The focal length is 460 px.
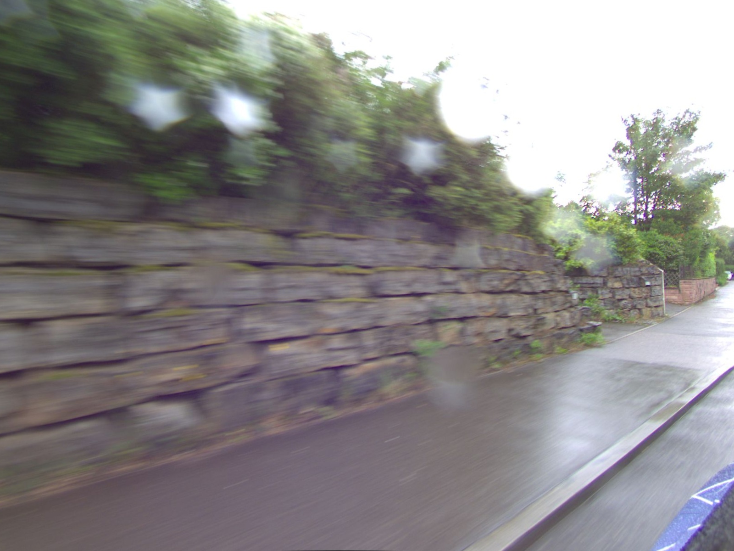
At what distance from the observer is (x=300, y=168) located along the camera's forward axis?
18.4 ft

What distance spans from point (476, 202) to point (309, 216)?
2.68m

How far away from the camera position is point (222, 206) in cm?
438

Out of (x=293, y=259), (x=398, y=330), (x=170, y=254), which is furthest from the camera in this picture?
(x=398, y=330)

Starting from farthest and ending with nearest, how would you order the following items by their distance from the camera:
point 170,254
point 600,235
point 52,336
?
point 600,235
point 170,254
point 52,336

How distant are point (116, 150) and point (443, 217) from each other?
507cm

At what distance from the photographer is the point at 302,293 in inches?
187

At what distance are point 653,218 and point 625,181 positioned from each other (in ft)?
10.6

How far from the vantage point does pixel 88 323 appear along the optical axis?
10.9 feet

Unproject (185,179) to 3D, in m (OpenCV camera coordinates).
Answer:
(-1.69, -0.86, 4.15)

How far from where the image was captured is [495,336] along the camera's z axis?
7.52 meters

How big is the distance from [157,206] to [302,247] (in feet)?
5.01

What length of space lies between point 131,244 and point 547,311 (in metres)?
7.80

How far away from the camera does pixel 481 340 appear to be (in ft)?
23.5

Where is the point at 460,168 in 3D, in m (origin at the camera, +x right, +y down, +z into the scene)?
(1.30, -1.43, 6.44)

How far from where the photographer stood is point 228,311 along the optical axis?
410 cm

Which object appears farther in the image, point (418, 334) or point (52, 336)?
point (418, 334)

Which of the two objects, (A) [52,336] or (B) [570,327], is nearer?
(A) [52,336]

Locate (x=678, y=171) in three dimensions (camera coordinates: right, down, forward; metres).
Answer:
(18.94, -6.13, 28.85)

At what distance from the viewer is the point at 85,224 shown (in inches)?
133

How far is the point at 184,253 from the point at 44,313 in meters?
1.14

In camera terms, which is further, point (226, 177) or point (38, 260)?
point (226, 177)

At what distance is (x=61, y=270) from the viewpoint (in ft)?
10.6
